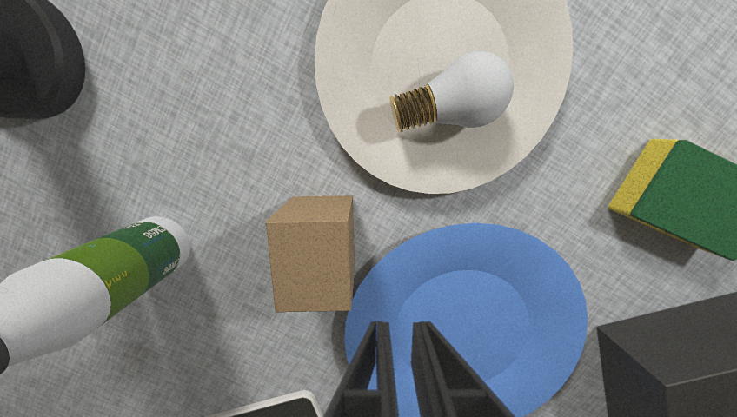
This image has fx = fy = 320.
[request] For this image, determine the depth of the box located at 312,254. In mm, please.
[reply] 193 millimetres
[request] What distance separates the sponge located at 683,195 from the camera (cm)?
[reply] 22.9 centimetres
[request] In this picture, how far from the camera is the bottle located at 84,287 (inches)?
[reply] 6.7 inches
